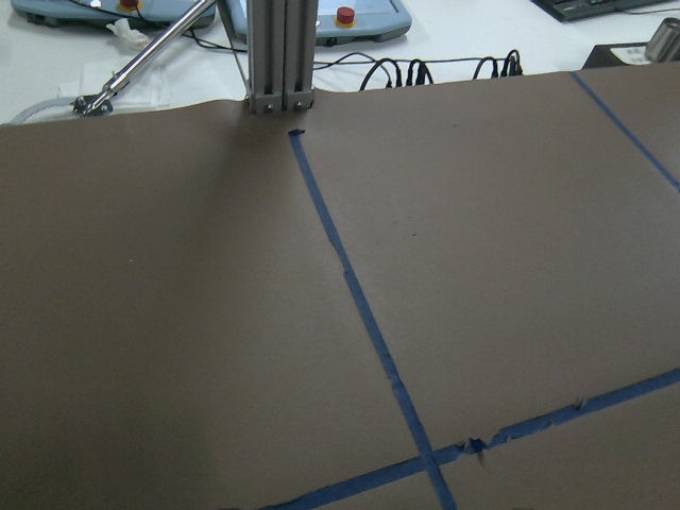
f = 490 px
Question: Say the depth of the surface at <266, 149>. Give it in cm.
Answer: 49.8 cm.

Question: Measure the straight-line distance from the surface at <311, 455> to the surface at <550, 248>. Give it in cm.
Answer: 29.3 cm.

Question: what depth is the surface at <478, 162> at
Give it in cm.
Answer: 52.7 cm.

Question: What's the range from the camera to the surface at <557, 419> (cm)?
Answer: 36.5 cm.

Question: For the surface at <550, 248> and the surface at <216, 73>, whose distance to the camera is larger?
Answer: The surface at <216, 73>.

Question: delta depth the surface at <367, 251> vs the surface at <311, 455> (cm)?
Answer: 10.8 cm.

